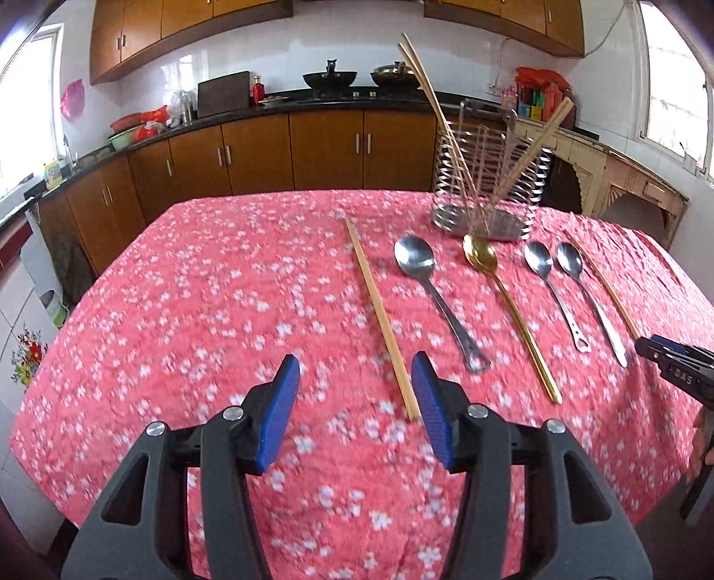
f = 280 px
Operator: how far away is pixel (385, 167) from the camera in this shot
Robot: 1.326 m.
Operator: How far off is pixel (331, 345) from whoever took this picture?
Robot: 0.189 m.
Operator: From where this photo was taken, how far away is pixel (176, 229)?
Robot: 0.332 m.
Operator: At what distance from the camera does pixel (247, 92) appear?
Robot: 1.377 m.
